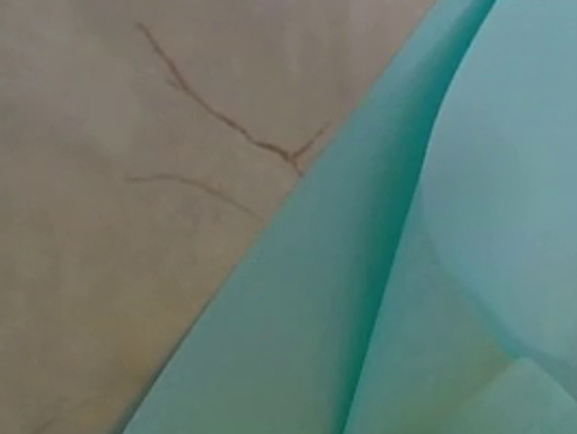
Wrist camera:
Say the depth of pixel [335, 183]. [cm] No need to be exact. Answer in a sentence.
Pixel [335, 183] has a depth from the camera of 7 cm.
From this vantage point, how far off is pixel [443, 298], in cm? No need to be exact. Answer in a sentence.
Looking through the camera, pixel [443, 298] is about 8 cm away.
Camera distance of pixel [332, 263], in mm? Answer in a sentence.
Relative to the camera, pixel [332, 263] sits at a depth of 72 mm.
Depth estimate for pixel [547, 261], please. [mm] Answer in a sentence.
The depth of pixel [547, 261] is 91 mm.
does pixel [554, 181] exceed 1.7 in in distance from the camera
yes
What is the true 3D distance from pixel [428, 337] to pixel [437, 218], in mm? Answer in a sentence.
The segment joining pixel [428, 337] and pixel [437, 218] has a length of 13 mm.
